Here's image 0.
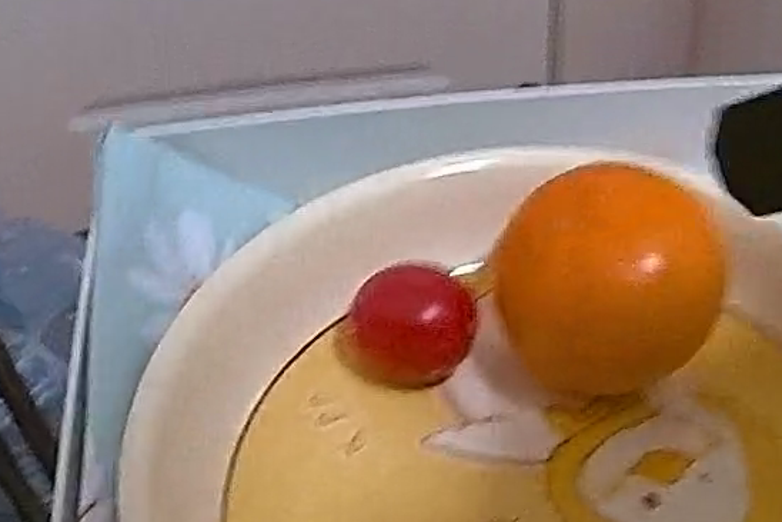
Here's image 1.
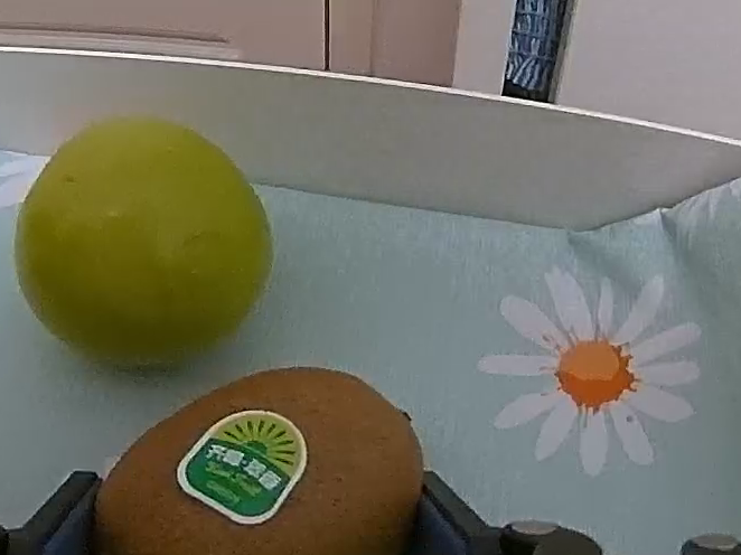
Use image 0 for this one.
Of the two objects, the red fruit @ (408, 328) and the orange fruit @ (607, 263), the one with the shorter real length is the red fruit.
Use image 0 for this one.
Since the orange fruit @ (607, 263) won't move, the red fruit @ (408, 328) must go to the right in the image to meet it.
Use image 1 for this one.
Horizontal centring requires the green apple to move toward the right.
